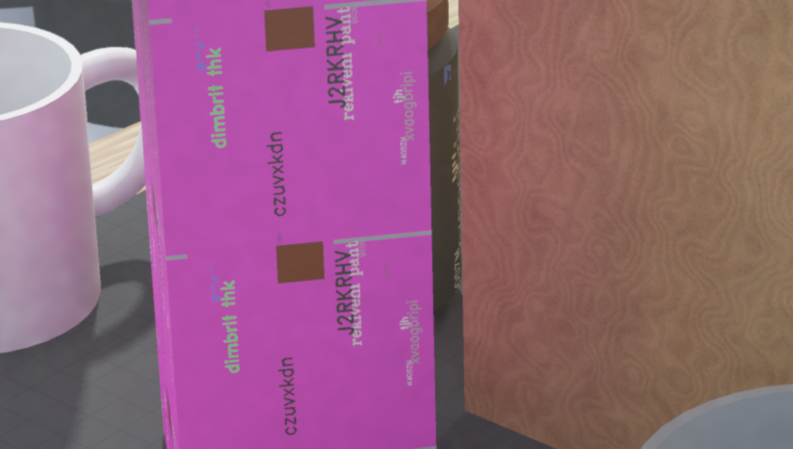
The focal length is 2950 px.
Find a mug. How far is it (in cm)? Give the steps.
Pixel: (52, 182)
Opposite edges: (72, 47), (72, 326)
Size in the image = 326 - 47 = 279 px
Physical size ≈ 8.3 cm
Depth = focal length × physical size / size in the image = 2950 × 8.3 / 279 = 87.8 cm
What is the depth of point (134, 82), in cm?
90.1
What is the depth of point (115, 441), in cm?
82.4
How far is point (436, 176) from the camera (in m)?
0.852
